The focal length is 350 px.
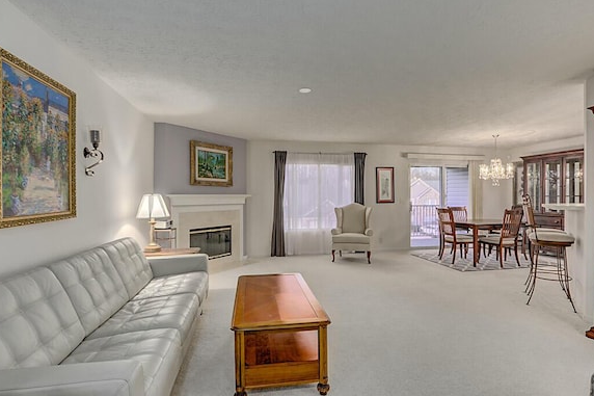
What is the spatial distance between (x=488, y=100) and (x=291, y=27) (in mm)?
2788

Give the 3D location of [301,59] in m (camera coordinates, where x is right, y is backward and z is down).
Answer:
(0.04, -2.81, -1.09)

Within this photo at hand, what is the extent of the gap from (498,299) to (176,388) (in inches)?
139

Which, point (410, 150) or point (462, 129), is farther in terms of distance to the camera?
point (410, 150)

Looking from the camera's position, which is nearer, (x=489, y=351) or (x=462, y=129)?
(x=489, y=351)

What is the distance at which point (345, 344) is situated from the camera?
9.28 ft

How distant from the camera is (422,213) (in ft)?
28.2

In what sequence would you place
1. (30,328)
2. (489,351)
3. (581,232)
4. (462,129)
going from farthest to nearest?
(462,129) > (581,232) > (489,351) > (30,328)

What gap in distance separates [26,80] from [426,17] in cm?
240

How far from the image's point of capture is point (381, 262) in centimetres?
625

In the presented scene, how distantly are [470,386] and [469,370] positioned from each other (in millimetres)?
220

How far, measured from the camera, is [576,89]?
359 centimetres

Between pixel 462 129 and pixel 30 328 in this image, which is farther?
pixel 462 129

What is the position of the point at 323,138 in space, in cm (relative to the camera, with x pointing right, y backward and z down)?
(50, -664, -111)

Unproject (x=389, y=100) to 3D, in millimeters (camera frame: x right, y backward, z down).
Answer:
(1054, -4005, -1104)

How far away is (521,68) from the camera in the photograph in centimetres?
297

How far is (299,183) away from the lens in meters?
7.02

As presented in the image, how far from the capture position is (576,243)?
3.53 metres

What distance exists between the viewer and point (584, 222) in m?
3.32

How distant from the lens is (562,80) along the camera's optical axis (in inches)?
130

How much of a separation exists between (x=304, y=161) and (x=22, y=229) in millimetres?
5318

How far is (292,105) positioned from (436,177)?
5.12 metres

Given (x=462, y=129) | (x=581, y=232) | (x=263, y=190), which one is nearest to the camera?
(x=581, y=232)
